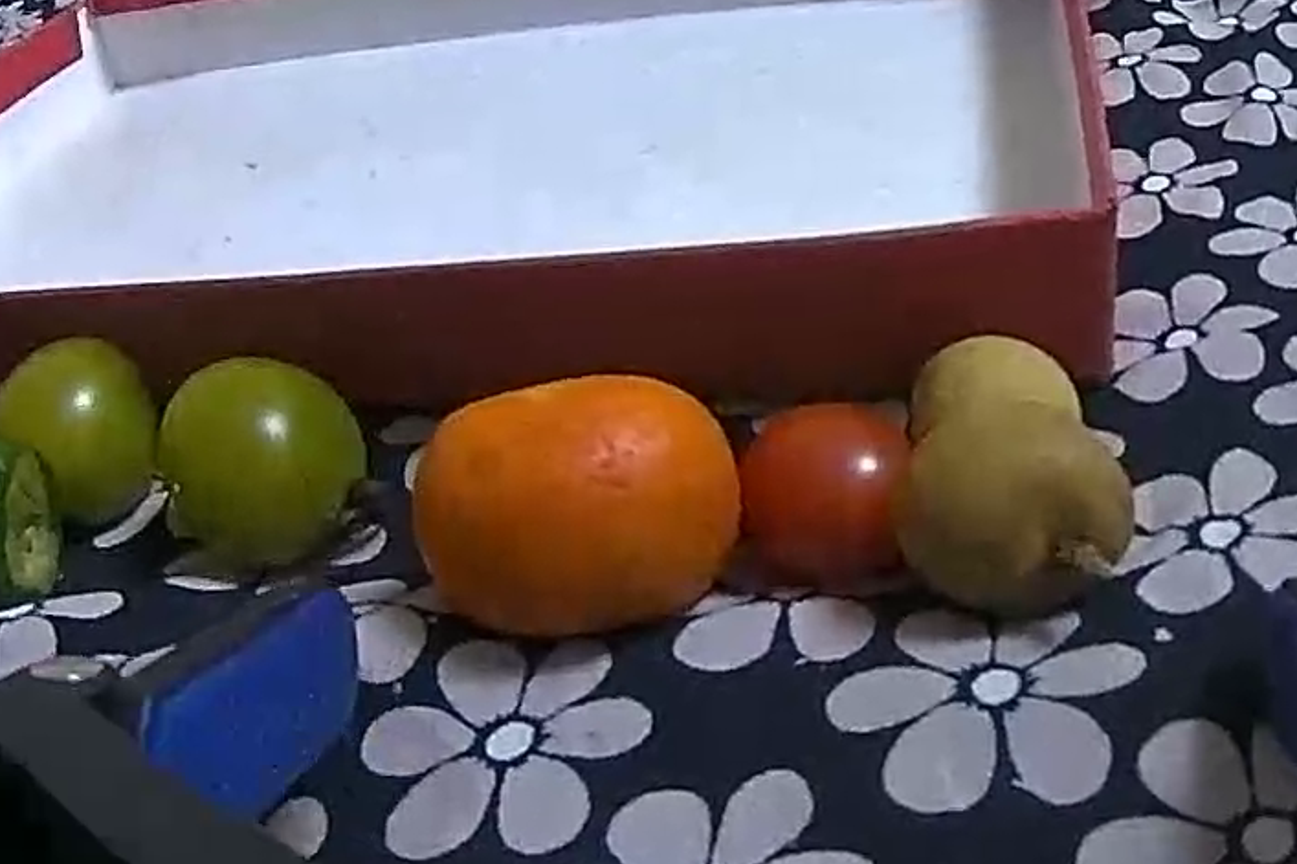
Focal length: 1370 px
[request] With respect to the fruit at column 575, row 499, what is the relative position of the bare red tray at column 406, row 320 along the camera's left/right, up/down and forward/back axes?
A) left by 0.038 metres, down by 0.020 metres, forward by 0.053 metres
B) right by 0.038 metres, up by 0.020 metres, forward by 0.053 metres
C) right by 0.038 metres, down by 0.020 metres, forward by 0.053 metres
D) left by 0.038 metres, up by 0.020 metres, forward by 0.053 metres
[reply] D
[request] Is the 0.063 metres finger gap wide enough to fit the fruit at column 575, row 499?
A) No
B) Yes
[reply] B
